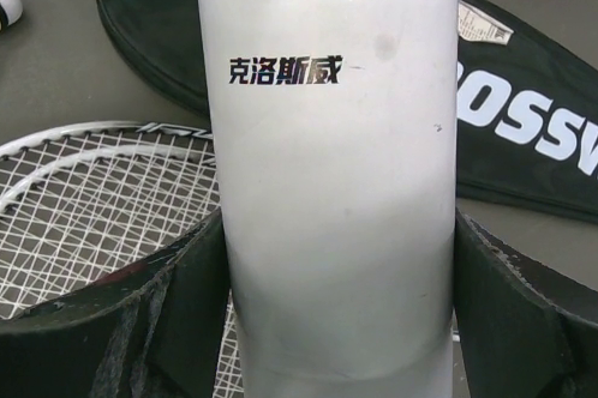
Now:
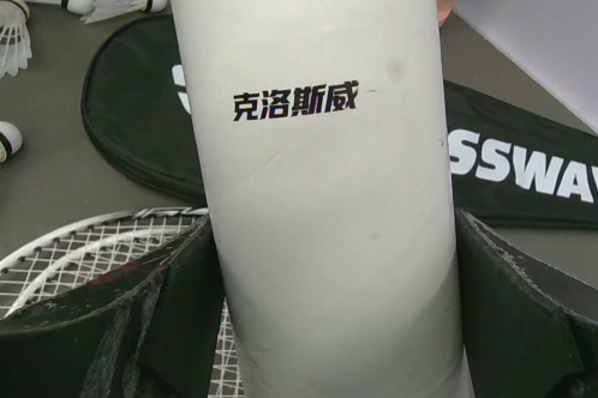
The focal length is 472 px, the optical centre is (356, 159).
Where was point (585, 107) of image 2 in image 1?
out of view
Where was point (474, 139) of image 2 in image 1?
[545, 106]
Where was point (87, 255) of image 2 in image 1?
[79, 165]
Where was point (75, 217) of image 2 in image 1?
[71, 118]
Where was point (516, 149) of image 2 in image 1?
[590, 126]
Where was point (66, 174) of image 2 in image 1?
[69, 61]
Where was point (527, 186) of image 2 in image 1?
[589, 171]
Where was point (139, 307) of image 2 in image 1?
on the gripper
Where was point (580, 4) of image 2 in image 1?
out of view
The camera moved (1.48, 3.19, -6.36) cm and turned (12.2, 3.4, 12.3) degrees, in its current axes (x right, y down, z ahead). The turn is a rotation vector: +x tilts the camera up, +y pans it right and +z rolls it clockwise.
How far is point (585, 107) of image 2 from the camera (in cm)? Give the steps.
Same point in image 1: out of view, so can't triangulate
Depth by eye ≈ 64.6 cm
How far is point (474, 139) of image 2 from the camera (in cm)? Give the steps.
Same point in image 1: (545, 106)
Lens distortion: small
Without the rotation = (545, 106) rotated by (-12.2, -3.4, -12.3) degrees = (507, 171)
Shift in x = 507 − 474 = 33 px
Pixels from centre = 507 − 356 = 151 px
Depth = (focal length × move right − pixels from centre × move ahead) ÷ shift = (472 × 1.48 − 151 × (-6.36)) ÷ 33 = (698.56 − (-960.36)) ÷ 33 = 1658.92 ÷ 33 = 50.3 cm
